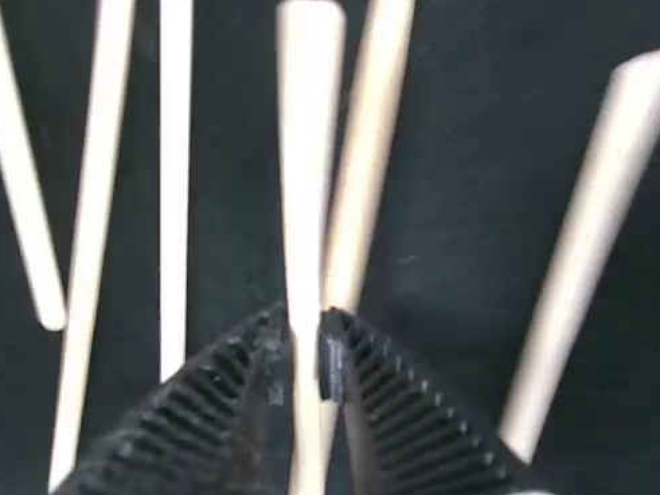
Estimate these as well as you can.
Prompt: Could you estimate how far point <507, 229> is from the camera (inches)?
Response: Around 5.7 inches.

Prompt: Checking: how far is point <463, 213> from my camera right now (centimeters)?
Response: Depth: 14.3 centimeters.

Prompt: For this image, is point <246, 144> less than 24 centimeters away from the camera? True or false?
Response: true

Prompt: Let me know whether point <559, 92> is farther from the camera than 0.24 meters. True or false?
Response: false

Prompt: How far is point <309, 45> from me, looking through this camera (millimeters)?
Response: Depth: 128 millimeters.

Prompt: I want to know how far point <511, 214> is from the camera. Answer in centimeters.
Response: Somewhere near 14.2 centimeters.

